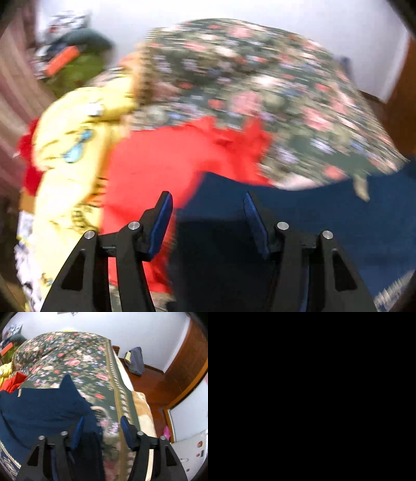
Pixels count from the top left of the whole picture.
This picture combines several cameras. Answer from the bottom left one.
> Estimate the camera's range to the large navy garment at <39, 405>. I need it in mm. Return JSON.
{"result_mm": 134}
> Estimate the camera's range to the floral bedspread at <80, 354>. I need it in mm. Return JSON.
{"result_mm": 350}
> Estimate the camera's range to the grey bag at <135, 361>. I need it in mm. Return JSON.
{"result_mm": 1096}
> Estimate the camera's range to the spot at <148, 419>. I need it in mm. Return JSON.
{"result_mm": 207}
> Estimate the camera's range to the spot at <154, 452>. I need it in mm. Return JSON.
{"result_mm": 55}
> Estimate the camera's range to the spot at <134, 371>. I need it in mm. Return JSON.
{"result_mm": 1160}
